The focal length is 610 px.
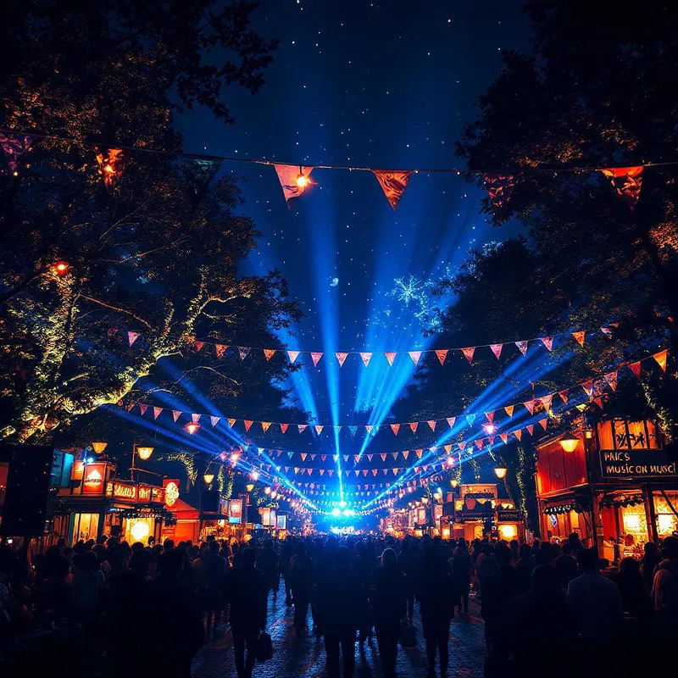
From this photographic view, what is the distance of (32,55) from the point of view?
433 inches

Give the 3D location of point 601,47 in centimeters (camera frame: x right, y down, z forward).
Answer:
(602, -668, 1397)

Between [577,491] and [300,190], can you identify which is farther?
[577,491]

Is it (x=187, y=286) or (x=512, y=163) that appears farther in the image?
(x=187, y=286)

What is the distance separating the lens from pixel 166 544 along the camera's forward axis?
17.8m

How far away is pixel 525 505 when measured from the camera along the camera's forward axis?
112ft

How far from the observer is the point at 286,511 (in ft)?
260

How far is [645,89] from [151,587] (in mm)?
14523

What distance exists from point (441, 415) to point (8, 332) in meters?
32.6

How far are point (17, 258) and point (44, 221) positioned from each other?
1.78 m

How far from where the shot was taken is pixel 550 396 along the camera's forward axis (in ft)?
76.1

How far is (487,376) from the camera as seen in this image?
35656 mm

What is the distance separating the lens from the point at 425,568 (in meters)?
10.0

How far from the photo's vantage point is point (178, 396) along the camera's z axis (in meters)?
36.8

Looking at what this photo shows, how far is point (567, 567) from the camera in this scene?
9.81 meters

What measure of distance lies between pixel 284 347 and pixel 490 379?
17768 mm

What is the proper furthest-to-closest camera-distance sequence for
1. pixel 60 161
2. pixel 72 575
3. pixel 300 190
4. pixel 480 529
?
pixel 480 529
pixel 60 161
pixel 72 575
pixel 300 190

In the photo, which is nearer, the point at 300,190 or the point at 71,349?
the point at 300,190

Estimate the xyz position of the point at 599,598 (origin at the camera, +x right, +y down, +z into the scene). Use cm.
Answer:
(280, 279, 653)

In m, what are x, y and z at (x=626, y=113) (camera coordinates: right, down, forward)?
(6.68, -5.22, 14.12)

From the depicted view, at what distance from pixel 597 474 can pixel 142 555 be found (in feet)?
70.8

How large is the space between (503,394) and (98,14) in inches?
1225

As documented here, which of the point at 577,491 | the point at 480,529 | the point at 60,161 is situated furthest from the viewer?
the point at 480,529
